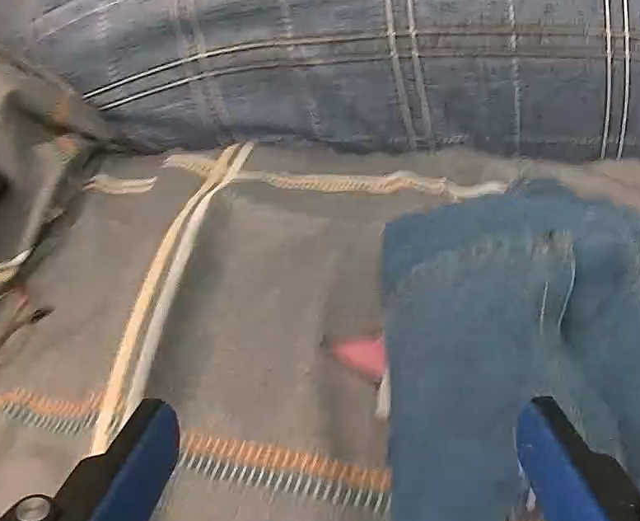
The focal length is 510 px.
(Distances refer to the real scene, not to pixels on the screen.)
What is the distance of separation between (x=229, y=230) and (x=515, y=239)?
16.2 centimetres

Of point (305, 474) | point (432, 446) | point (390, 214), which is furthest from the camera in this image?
point (390, 214)

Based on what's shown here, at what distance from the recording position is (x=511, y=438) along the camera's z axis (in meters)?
0.13

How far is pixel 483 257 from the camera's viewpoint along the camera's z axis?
17.9 cm

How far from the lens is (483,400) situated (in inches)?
5.65

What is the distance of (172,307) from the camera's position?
246 mm

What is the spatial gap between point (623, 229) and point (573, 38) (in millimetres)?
163

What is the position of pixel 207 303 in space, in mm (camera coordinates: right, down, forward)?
(-55, 21, 247)

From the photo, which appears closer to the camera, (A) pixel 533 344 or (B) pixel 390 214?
(A) pixel 533 344

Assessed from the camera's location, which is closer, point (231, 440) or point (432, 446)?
point (432, 446)

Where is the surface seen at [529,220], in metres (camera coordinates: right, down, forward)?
(0.081, -0.016, 0.186)

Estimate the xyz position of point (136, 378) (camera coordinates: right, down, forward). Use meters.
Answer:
(-0.082, 0.052, 0.211)

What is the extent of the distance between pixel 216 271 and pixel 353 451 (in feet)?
0.40

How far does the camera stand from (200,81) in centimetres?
33.4

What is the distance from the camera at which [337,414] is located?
202 mm

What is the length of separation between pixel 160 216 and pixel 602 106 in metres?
0.30

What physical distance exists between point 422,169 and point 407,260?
0.13 meters

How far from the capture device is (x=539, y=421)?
9.5 cm

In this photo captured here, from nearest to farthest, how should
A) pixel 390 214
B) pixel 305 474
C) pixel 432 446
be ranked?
pixel 432 446 < pixel 305 474 < pixel 390 214

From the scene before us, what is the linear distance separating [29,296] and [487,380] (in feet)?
0.87

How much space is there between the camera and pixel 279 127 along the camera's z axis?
34.8 centimetres

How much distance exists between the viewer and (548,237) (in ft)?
0.58

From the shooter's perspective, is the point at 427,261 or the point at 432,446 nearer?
the point at 432,446
